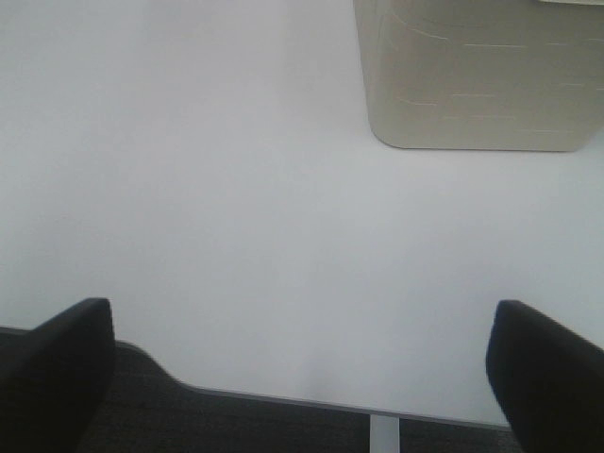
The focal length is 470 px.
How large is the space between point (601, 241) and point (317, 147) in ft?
0.859

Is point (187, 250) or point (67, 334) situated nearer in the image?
point (67, 334)

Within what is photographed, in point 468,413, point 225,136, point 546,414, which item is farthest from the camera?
point 225,136

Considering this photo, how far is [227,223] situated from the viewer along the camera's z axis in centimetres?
41.0

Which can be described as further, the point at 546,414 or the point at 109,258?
the point at 109,258

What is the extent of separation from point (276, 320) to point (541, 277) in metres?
0.217

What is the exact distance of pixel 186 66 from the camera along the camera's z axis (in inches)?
20.35

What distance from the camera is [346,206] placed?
0.423 meters

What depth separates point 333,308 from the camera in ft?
1.205

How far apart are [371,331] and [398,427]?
0.067 meters

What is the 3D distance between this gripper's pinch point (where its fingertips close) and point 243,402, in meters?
0.243

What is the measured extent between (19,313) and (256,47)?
0.356 metres

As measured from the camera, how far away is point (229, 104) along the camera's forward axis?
488mm

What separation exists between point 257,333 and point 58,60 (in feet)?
1.240

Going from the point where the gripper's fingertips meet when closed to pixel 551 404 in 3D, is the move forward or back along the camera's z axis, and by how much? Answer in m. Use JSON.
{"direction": "back", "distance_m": 0.025}

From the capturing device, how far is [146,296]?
14.60 inches

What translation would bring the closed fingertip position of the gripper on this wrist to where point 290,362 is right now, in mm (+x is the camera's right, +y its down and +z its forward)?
(-9, 79, 222)

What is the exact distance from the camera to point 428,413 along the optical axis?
0.325 metres

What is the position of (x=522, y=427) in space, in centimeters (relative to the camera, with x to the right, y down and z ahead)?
(4.9, 4.9, 10.6)

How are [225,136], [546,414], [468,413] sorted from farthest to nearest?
[225,136], [468,413], [546,414]

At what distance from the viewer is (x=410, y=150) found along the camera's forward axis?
18.12 inches

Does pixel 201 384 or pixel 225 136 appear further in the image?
pixel 225 136

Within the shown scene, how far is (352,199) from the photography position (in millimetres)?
427

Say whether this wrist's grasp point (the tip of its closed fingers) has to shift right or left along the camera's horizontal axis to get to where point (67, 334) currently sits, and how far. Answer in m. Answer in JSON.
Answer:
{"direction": "left", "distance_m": 0.048}

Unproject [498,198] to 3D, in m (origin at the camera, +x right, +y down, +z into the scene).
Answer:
(0.178, -0.011, 0.431)

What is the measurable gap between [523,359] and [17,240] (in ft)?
1.341

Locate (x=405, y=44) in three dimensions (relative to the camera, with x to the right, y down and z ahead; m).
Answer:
(0.075, -0.121, 0.347)
